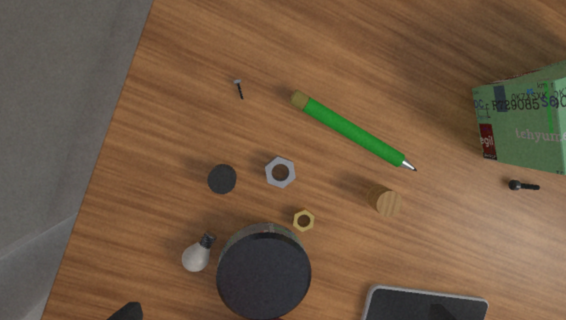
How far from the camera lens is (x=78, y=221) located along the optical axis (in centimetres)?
30.5

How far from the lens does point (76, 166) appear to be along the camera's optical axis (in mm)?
1107

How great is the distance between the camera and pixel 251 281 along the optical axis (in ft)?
0.96

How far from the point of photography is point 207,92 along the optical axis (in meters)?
0.30

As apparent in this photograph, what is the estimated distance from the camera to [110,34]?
3.491 ft

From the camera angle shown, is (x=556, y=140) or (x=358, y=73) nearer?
(x=556, y=140)

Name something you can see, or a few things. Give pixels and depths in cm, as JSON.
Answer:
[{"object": "can", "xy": [263, 272], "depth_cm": 29.2}, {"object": "marker", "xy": [349, 130], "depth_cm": 30.3}, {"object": "bolt", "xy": [239, 87], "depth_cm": 29.8}, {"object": "cap", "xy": [222, 179], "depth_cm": 29.3}, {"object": "nut", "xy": [286, 177], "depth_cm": 30.7}, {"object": "cylinder", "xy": [384, 200], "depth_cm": 30.0}]

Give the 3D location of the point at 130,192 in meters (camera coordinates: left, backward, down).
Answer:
(0.134, -0.306, 0.029)

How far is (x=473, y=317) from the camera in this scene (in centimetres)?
35.3

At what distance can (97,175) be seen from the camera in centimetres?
30.2

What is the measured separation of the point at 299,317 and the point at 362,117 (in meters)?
0.21

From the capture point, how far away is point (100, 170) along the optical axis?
0.988ft

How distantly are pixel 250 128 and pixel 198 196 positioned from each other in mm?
79

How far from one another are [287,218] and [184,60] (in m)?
0.17

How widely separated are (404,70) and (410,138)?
67 millimetres

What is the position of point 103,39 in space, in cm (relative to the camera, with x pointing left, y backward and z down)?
(52.6, -104.1, -35.5)
